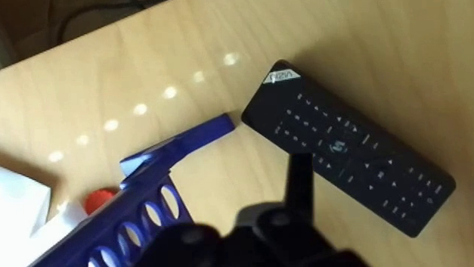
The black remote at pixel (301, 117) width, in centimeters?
5.3 cm

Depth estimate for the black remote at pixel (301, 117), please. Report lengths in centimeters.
39.7 cm

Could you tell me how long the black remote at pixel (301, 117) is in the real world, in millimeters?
156 mm

